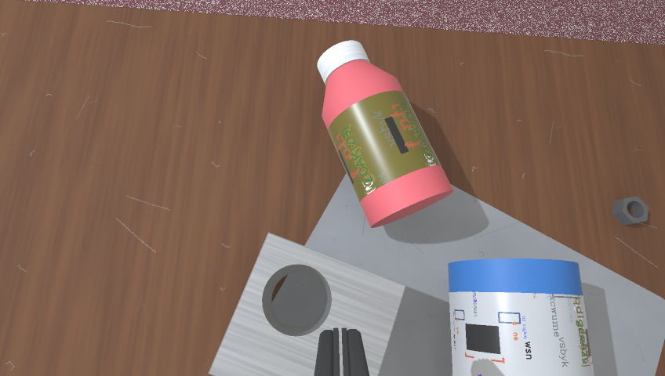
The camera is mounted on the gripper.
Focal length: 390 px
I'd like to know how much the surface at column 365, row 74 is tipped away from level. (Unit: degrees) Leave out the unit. 30
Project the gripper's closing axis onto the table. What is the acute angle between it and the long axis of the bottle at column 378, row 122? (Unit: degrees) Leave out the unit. 69
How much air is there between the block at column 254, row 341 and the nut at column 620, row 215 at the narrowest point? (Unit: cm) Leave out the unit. 16
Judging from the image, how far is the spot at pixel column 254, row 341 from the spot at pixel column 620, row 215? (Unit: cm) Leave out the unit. 23
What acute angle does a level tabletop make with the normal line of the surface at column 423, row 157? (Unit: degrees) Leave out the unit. 65
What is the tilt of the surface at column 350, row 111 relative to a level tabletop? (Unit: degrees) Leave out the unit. 37
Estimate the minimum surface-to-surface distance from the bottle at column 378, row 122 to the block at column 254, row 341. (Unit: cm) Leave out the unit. 3
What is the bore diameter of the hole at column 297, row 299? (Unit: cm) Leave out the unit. 3
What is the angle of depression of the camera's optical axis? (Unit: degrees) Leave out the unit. 74
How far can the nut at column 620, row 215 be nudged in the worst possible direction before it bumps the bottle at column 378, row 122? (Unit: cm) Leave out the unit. 12
